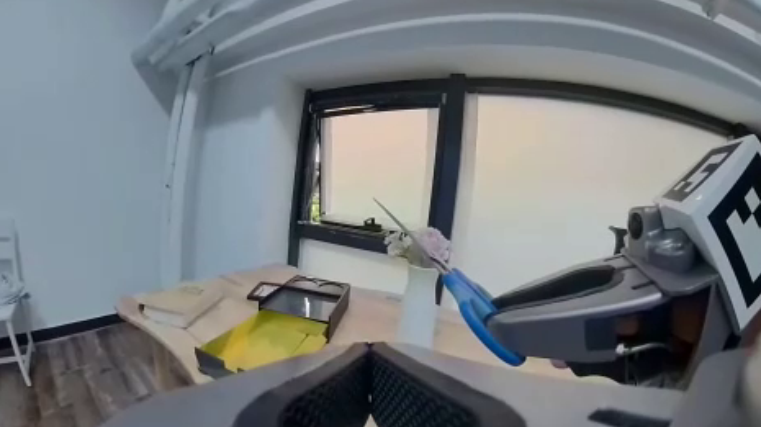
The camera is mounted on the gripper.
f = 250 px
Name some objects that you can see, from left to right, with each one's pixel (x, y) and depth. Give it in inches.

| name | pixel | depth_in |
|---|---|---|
| book | [180, 306] | 21.8 |
| yellow paper | [269, 337] | 22.5 |
| black tray | [319, 300] | 28.0 |
| white vase | [418, 314] | 21.6 |
| pink flower | [434, 244] | 20.1 |

